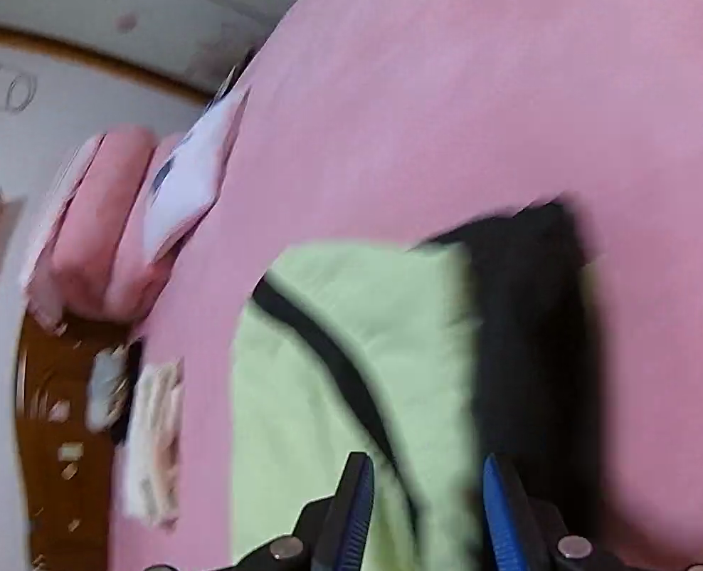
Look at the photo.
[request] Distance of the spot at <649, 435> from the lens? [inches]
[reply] 4.2 in
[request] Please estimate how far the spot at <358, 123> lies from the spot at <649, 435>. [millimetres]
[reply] 336 mm
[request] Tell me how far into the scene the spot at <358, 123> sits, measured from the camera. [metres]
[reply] 0.369 m
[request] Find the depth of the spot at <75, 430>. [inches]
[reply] 50.0 in
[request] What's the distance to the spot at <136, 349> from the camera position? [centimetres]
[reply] 128.5 cm
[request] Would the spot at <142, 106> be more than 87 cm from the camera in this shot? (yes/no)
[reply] yes
